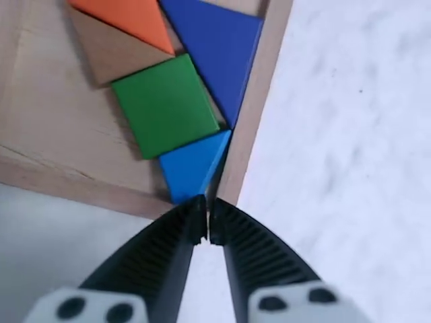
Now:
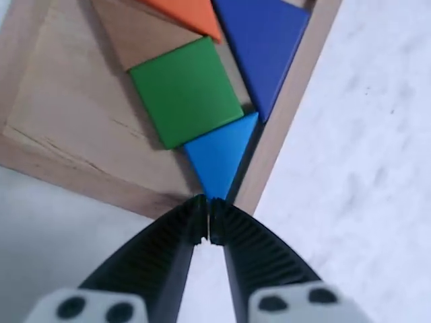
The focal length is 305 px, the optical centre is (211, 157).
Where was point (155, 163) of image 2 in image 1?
[138, 166]
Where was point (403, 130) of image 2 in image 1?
[373, 109]
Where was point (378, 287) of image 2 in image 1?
[368, 263]
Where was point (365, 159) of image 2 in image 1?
[339, 141]
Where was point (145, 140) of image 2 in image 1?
[127, 146]
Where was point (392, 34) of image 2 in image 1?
[351, 17]
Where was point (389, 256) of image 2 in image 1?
[375, 231]
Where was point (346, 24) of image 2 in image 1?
[304, 13]
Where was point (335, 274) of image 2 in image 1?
[324, 253]
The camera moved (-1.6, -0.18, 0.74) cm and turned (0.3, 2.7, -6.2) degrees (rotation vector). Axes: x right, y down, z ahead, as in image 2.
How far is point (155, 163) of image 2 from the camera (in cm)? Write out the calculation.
In image 1: (138, 166)
Lens distortion: small
Corrected for the turn = (138, 166) rotated by (-0.3, -2.7, 6.2) degrees = (122, 159)
Parallax in x = 122 - 155 = -33 px
Pixels from centre = 122 - 211 = -89 px
Depth = (focal length * move right - pixels from centre * move ahead) / parallax = (305 * (-1.6) - (-89) * 0.74) / (-33) = (-488 - (-65.86)) / (-33) = -422.14 / (-33) = 12.8 cm
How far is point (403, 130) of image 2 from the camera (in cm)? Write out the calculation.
In image 1: (373, 109)
Lens distortion: small
Corrected for the turn = (373, 109) rotated by (-0.3, -2.7, 6.2) degrees = (359, 128)
Parallax in x = 359 - 403 = -44 px
Pixels from centre = 359 - 211 = 148 px
Depth = (focal length * move right - pixels from centre * move ahead) / parallax = (305 * (-1.6) - 148 * 0.74) / (-44) = (-488 - 109.52) / (-44) = -597.52 / (-44) = 13.6 cm
